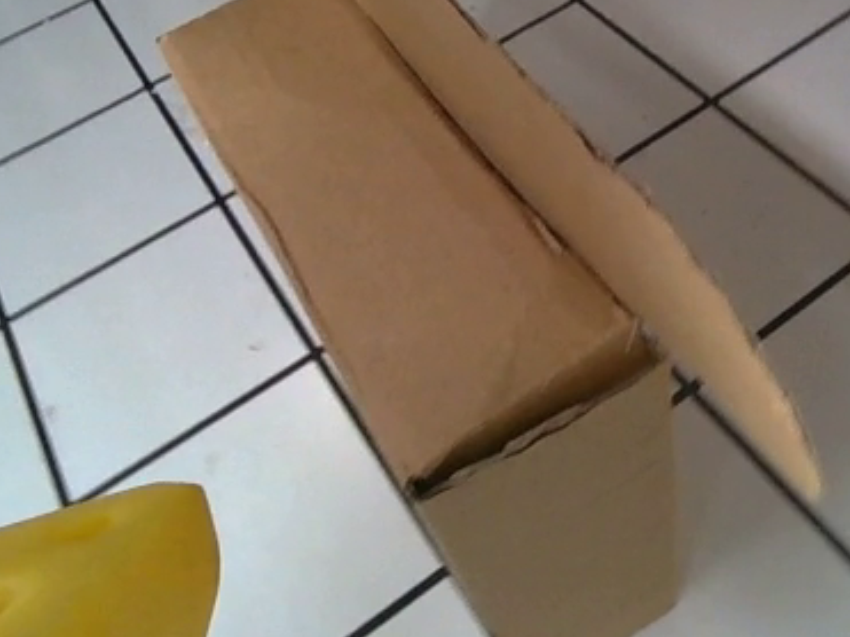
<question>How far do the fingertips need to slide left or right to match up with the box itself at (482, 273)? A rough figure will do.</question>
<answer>0.01 metres left</answer>
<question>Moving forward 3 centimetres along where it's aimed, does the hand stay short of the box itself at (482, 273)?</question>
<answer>yes</answer>
